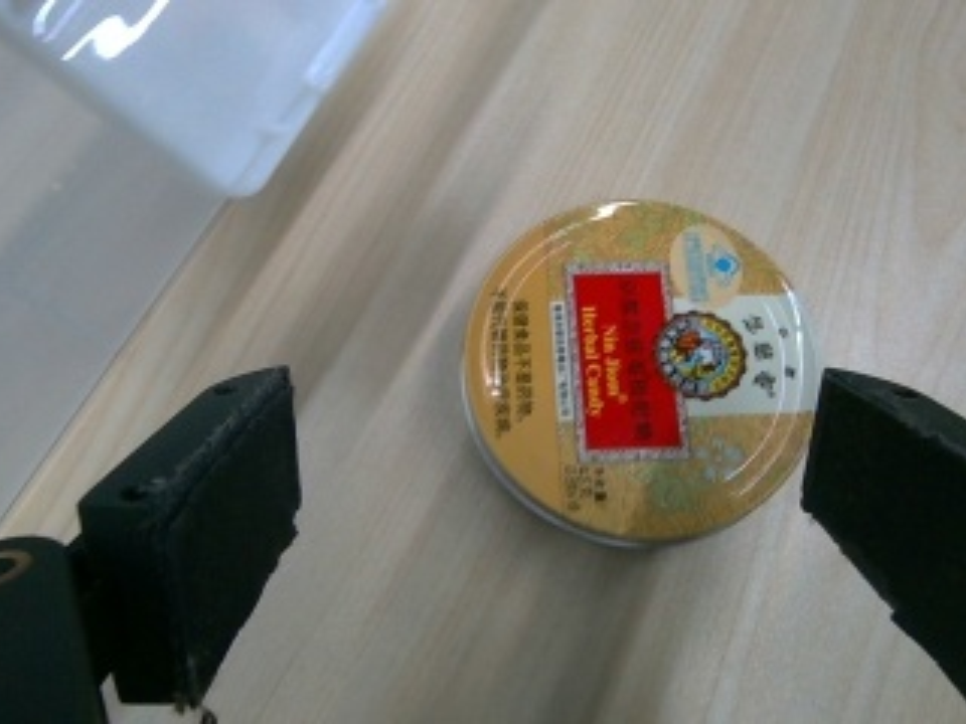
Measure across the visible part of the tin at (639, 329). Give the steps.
Physical span ~ 6.9 cm
Opposite edges: (639, 203), (639, 544)
Apparent span = 544 - 203 = 341 px
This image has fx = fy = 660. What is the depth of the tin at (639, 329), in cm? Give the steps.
Depth = focal length * physical span / apparent span = 660 * 6.9 / 341 = 13.4 cm
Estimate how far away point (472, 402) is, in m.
0.125
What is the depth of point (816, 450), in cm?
9.4
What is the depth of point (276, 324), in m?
0.156
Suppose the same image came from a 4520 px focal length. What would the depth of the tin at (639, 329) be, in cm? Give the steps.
Depth = focal length * physical span / apparent span = 4520 * 6.9 / 341 = 91.5 cm
